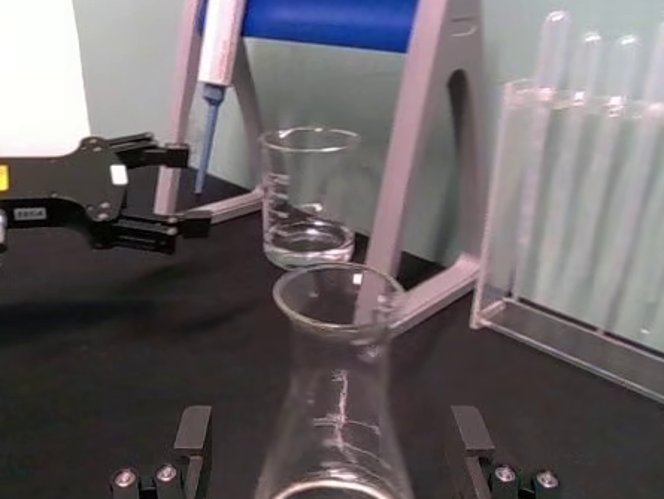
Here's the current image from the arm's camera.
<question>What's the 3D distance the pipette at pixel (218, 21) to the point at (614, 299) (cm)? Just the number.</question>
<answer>39.4</answer>
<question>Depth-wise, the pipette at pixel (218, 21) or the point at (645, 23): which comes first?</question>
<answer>point at (645, 23)</answer>
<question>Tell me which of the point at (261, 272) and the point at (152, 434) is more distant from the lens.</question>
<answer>point at (261, 272)</answer>
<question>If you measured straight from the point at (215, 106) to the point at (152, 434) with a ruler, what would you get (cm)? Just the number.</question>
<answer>29.7</answer>
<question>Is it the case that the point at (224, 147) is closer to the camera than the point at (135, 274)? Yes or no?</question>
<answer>no</answer>
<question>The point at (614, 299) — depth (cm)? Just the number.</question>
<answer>45.9</answer>
